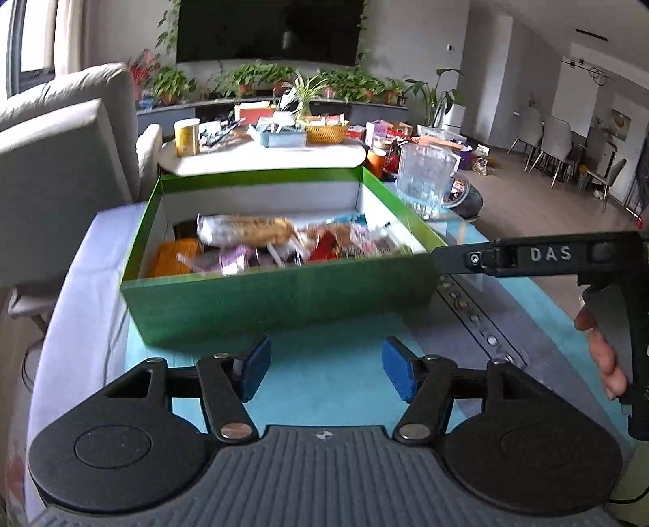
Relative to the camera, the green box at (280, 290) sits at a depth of 222 mm.
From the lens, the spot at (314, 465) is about 50 mm away.
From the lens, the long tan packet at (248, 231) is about 292 mm away.
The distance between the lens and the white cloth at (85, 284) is 258 mm.
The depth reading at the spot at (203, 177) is 341 mm.
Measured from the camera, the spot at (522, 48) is 2721 mm away.
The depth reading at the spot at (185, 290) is 195 mm.
